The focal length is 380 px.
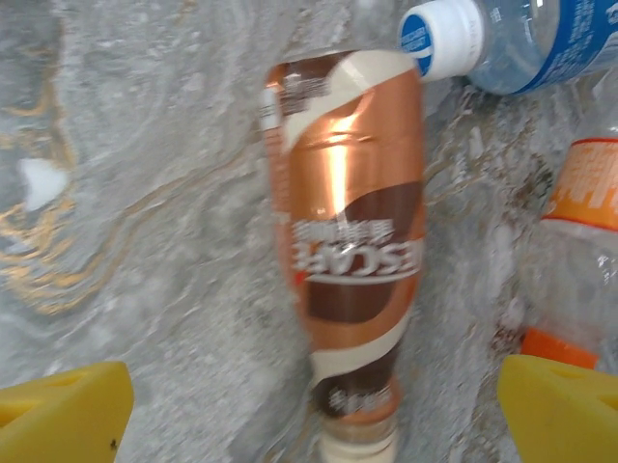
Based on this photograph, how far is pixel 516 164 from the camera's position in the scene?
20.2 cm

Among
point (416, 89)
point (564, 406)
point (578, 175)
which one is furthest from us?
point (578, 175)

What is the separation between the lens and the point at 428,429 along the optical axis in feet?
0.625

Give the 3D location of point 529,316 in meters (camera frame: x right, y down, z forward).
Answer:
(0.117, 0.045, 0.200)

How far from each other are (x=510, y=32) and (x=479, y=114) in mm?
53

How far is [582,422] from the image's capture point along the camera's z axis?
6.6 cm

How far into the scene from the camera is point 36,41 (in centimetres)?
15.4

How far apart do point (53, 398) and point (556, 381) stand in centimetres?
9.7

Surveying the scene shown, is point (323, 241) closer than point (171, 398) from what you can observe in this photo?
Yes

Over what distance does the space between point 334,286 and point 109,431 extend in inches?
2.82

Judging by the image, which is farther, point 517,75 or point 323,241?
point 517,75

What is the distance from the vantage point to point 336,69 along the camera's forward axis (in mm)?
115

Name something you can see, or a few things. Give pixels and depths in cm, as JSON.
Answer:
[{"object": "orange-labelled bottle", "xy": [584, 221], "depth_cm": 16.6}, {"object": "blue-labelled bottle", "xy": [525, 34], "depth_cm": 14.6}, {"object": "copper coffee bottle", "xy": [348, 251], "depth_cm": 12.2}]

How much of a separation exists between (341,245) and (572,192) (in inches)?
4.97

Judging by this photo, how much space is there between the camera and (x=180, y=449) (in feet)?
0.541

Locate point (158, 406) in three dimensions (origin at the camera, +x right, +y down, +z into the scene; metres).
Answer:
(-0.066, 0.076, 0.163)

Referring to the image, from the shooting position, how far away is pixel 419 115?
0.124 metres

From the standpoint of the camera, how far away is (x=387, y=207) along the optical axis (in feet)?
0.396
